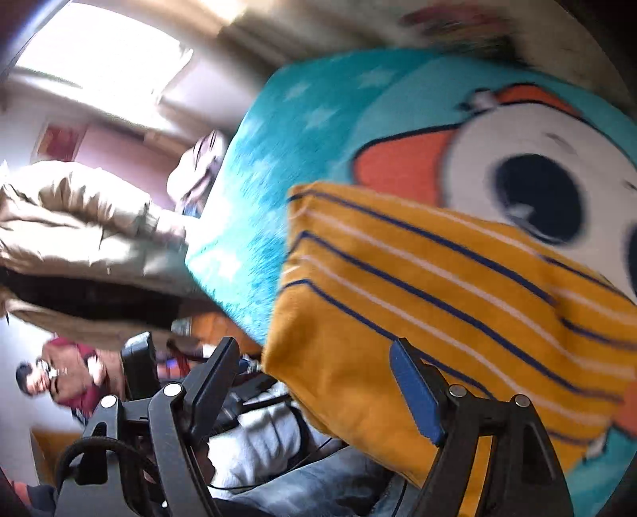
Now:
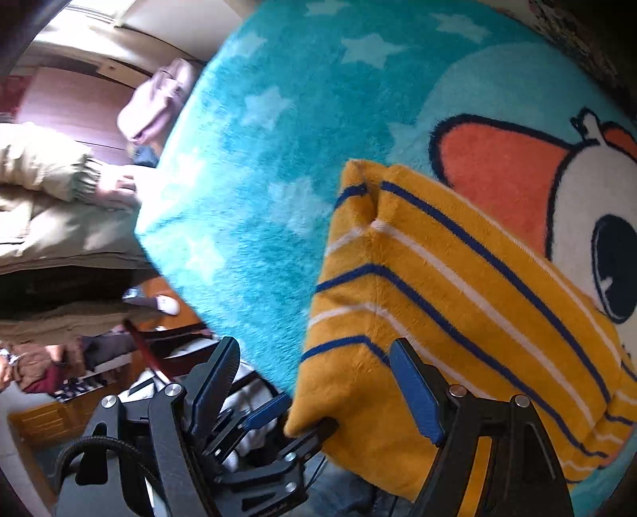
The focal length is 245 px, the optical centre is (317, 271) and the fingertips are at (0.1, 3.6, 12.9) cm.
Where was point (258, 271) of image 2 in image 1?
[260, 266]
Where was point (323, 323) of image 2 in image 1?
[286, 278]
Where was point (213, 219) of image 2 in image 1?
[235, 240]
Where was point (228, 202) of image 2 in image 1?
[244, 228]
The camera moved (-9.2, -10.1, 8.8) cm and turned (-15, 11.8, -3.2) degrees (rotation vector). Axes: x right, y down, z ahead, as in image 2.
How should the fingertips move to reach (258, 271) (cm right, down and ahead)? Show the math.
Same point in image 1: (260, 266)
Lens distortion: small
Without the rotation = (260, 266) rotated by (15, -11.8, 3.2) degrees = (201, 192)
Parallax in y = 192 - 271 = -79 px
Pixels from centre = 192 - 271 = -79 px
Depth = (focal length * move down - pixels from centre * move ahead) / parallax = (245 * (-10.1) - (-79) * 8.8) / (-79) = (-2474.5 - (-695.2)) / (-79) = -1779.3 / (-79) = 22.5 cm
Right of the camera = (x - centre x) * depth / focal length = (258 - 317) * 22.5 / 245 = -5.4 cm
Down from the camera = (y - centre y) * depth / focal length = (271 - 271) * 22.5 / 245 = 0.0 cm
From the fingertips = (right, down, depth) - fingertips = (-5.4, 0.0, 22.5) - (0.1, 3.6, 12.9) = (-5.5, -3.6, 9.6) cm
Between the fingers? no
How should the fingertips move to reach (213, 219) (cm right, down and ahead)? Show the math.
Same point in image 1: (235, 240)
Lens distortion: small
Without the rotation = (235, 240) rotated by (15, -11.8, 3.2) degrees = (168, 157)
Parallax in y = 157 - 219 = -62 px
Pixels from centre = 157 - 271 = -114 px
Depth = (focal length * move down - pixels from centre * move ahead) / parallax = (245 * (-10.1) - (-114) * 8.8) / (-62) = (-2474.5 - (-1003.2)) / (-62) = -1471.3 / (-62) = 23.7 cm
Right of the camera ~ -10.9 cm
Down from the camera ~ -5.4 cm
From the fingertips = (right, down, depth) - fingertips = (-10.9, -5.4, 23.7) - (0.1, 3.6, 12.9) = (-11.0, -9.0, 10.8) cm
Between the fingers? no
